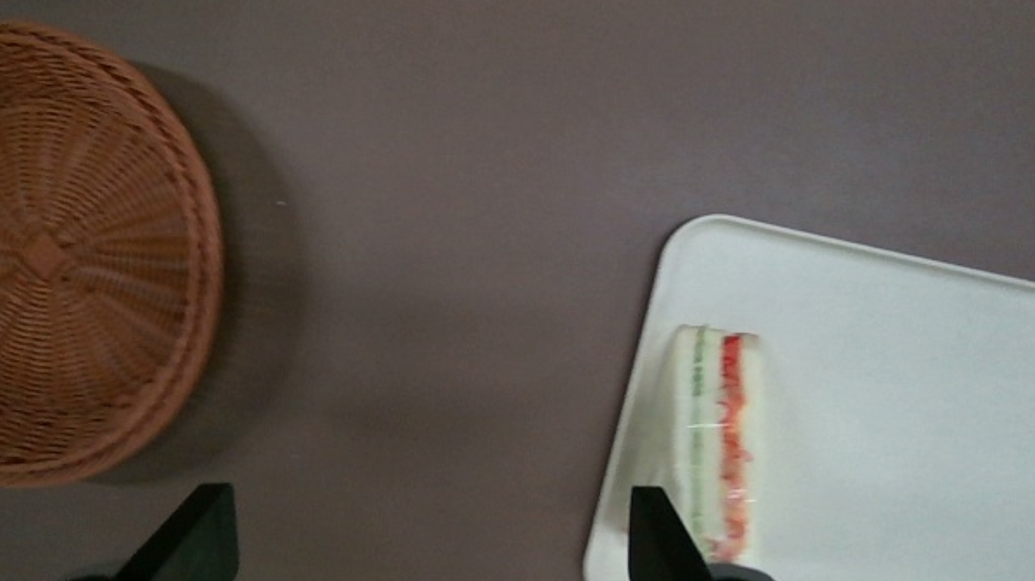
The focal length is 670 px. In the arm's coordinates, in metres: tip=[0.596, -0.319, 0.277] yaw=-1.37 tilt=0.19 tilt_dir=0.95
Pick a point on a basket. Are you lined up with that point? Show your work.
Basket: pixel (78, 235)
Spot straight below the gripper: (520, 346)
Gap right in the picture ≈ -0.301 m
Gap up in the picture ≈ 0.078 m
Picture right, in the arm's axes = (cos(yaw), sin(yaw)) = (cos(-1.37), sin(-1.37)) = (0.199, -0.980)
Picture up, in the arm's axes = (-sin(yaw), cos(yaw)) = (0.980, 0.199)
Move = gap right × picture right + gap up × picture up = -0.301 × (0.199, -0.980) + 0.078 × (0.980, 0.199) = (0.017, 0.311) m
Target = tip + move = (0.596, -0.319) + (0.017, 0.311) = (0.613, -0.008) m
Length of the move = √(0.017² + 0.311²) = 0.311 m
Lined up (within 0.02 m)? 0.311 ≥ 0.02, so no
